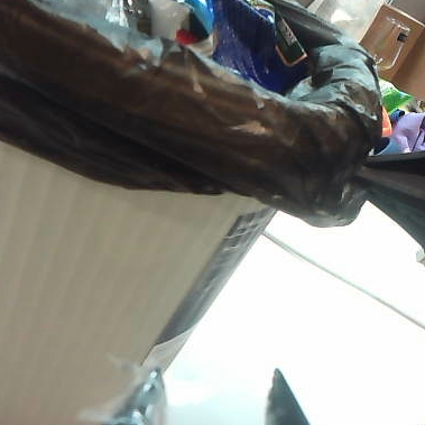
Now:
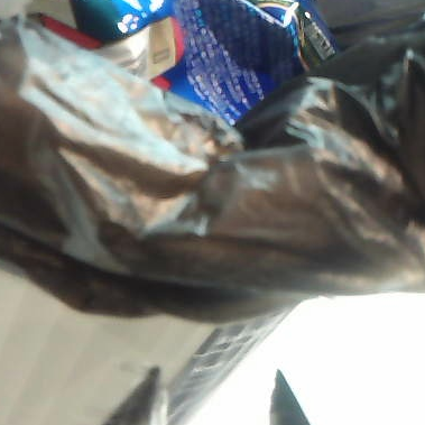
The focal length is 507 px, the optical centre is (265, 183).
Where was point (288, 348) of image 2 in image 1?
[300, 319]
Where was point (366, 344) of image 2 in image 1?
[374, 319]
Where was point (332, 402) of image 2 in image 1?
[340, 365]
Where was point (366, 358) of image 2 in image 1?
[373, 331]
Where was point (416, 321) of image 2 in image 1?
[424, 302]
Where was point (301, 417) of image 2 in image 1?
on the gripper
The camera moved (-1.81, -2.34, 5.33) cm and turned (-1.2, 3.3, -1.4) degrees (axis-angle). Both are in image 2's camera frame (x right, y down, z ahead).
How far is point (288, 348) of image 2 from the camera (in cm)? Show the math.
Match in image 1: (300, 319)
Lens distortion: small
Corrected for the turn = (300, 319) rotated by (1.2, -3.3, 1.4) degrees = (267, 308)
Shift in y = 308 - 348 = -40 px
Pixels from centre = 308 - 183 = 125 px
Depth = (focal length * move down - pixels from centre * move ahead) / shift = (507 * (-2.34) - 125 * 5.33) / (-40) = (-1186.38 - 666.25) / (-40) = -1852.63 / (-40) = 46.3 cm
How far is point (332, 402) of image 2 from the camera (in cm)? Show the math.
Match in image 1: (340, 365)
Lens distortion: small
Corrected for the turn = (340, 365) rotated by (1.2, -3.3, 1.4) degrees = (306, 353)
Shift in y = 353 - 402 = -49 px
Pixels from centre = 353 - 183 = 170 px
Depth = (focal length * move down - pixels from centre * move ahead) / shift = (507 * (-2.34) - 170 * 5.33) / (-49) = (-1186.38 - 906.1) / (-49) = -2092.48 / (-49) = 42.7 cm
